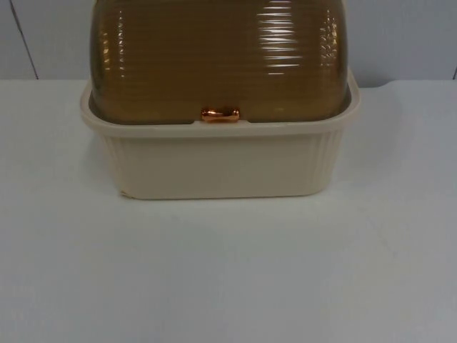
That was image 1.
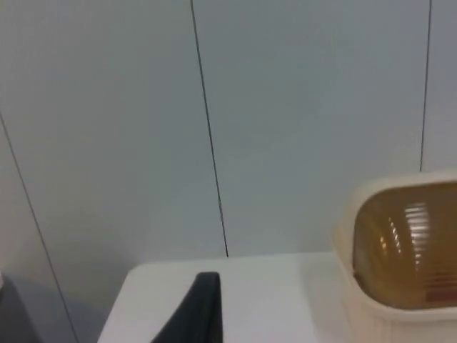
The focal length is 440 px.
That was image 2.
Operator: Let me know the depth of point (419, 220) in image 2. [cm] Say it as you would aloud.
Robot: sixty-two centimetres
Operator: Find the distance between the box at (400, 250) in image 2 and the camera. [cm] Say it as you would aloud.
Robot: sixty-two centimetres
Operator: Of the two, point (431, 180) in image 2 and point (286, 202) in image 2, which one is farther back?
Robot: point (286, 202) in image 2
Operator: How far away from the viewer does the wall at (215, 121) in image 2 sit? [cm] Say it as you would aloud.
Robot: eighty-one centimetres
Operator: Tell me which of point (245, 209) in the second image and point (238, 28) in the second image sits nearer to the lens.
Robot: point (238, 28) in the second image
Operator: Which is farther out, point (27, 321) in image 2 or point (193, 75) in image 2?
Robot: point (27, 321) in image 2
